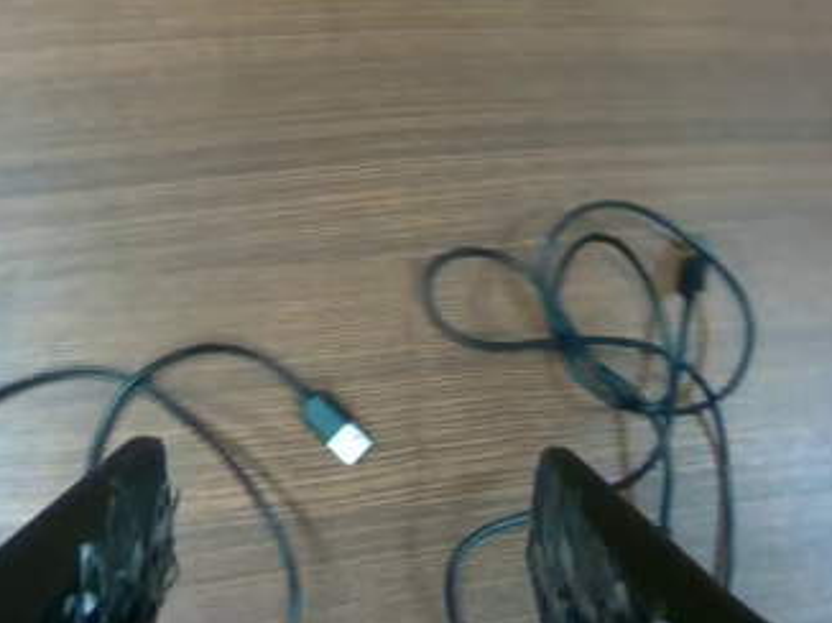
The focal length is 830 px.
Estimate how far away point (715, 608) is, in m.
0.060
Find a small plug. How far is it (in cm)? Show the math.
Location: (340, 432)
Edge pixels: (305, 398), (363, 456)
Apparent size = √((363 - 305)² + (456 - 398)²) = 82 px
True size ≈ 3.3 cm
Depth = focal length × true size / apparent size = 830 × 3.3 / 82 = 33.4 cm
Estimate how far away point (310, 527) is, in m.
0.322
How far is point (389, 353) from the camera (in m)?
0.350
